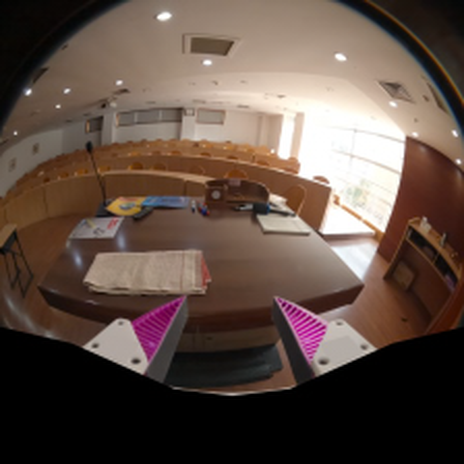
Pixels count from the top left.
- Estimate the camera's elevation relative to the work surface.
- It's 38.4cm up.
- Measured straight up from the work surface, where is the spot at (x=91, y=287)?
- Its height is 1.5cm.
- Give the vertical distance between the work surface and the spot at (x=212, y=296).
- It's 0.0cm up.
